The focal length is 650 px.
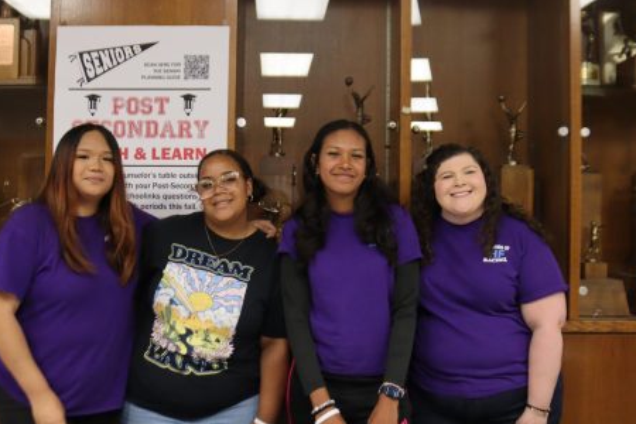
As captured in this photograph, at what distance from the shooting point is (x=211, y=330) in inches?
75.2

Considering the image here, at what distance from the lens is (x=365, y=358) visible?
1.90 meters

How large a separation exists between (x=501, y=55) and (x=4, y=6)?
216 centimetres

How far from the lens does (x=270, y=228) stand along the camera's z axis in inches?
83.4

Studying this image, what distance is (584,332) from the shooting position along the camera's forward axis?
2.47 metres

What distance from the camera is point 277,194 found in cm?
273

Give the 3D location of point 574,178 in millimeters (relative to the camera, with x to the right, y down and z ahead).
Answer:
(979, -126, 2529)

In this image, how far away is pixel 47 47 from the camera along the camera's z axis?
2629 millimetres

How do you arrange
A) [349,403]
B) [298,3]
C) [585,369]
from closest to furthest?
[349,403] < [585,369] < [298,3]

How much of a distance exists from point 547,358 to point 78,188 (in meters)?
1.47

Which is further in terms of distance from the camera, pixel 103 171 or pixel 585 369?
pixel 585 369

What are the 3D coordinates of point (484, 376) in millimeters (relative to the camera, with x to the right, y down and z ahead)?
(488, 485, 1924)

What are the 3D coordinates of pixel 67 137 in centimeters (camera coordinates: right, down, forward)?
(-75, -22, 195)

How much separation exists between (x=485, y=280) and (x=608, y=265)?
0.97 meters

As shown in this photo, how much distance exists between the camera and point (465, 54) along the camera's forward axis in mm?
2989

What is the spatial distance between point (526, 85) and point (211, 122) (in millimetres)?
1422

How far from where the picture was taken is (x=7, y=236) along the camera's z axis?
1.78 m

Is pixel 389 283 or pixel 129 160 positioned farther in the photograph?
pixel 129 160

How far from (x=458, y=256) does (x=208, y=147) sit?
1071 millimetres

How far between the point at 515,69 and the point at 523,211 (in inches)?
43.0

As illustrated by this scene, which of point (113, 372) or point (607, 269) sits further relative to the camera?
point (607, 269)

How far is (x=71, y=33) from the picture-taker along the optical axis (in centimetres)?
254

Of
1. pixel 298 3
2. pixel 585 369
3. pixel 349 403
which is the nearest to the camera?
pixel 349 403
